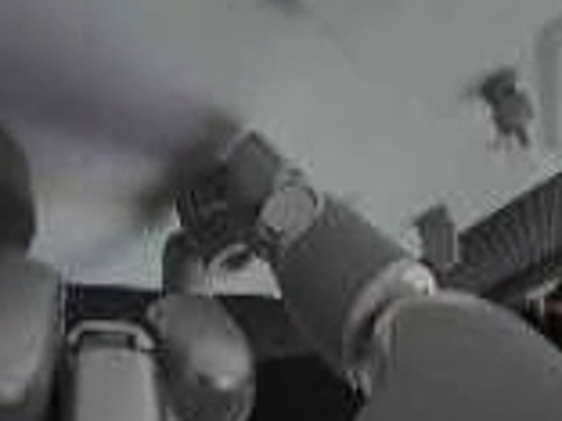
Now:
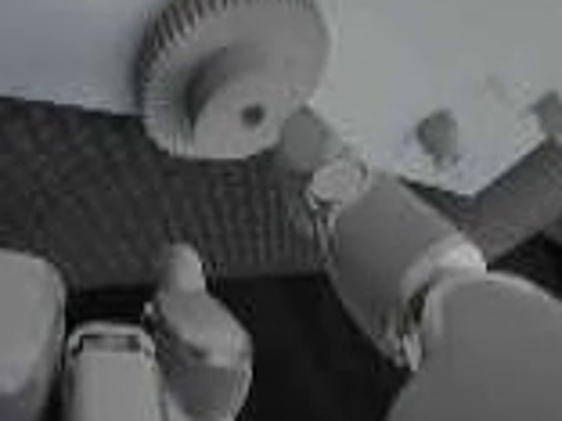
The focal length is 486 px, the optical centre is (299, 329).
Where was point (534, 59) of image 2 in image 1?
[409, 174]
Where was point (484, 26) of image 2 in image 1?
[322, 141]
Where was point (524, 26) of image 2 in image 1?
[386, 140]
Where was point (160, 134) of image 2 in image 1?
out of view
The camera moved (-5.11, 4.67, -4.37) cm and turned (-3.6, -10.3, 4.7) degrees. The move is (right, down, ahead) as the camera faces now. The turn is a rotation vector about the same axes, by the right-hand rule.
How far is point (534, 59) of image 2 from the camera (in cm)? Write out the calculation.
Same point in image 1: (409, 174)
Lens distortion: too large to triangulate
Estimated depth: about 22.9 cm
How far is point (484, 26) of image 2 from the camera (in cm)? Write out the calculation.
Same point in image 1: (322, 141)
Lens distortion: too large to triangulate
Estimated depth: about 18.6 cm
